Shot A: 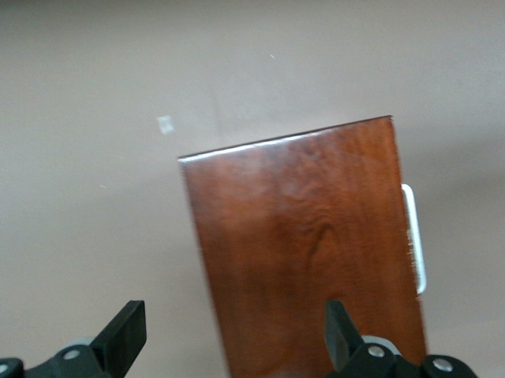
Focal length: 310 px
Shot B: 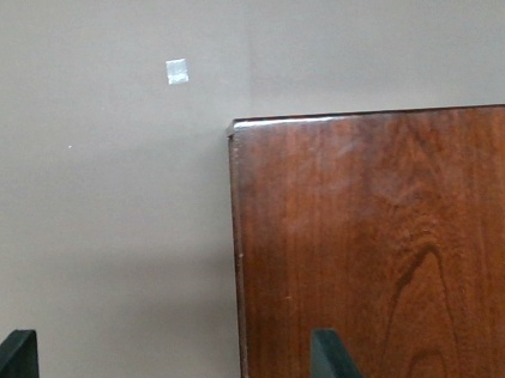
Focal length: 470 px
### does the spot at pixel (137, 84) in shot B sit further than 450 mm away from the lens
Yes

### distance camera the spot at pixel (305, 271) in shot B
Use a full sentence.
The spot at pixel (305, 271) in shot B appears at a camera distance of 396 mm.

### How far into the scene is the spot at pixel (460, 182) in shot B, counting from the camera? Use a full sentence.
The z-distance from the camera to the spot at pixel (460, 182) in shot B is 402 mm.

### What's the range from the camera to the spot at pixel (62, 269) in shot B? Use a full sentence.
Seen from the camera, the spot at pixel (62, 269) in shot B lies at a depth of 587 mm.

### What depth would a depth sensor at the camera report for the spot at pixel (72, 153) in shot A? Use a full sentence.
Seen from the camera, the spot at pixel (72, 153) in shot A lies at a depth of 567 mm.

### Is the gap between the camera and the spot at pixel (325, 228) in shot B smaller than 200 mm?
No

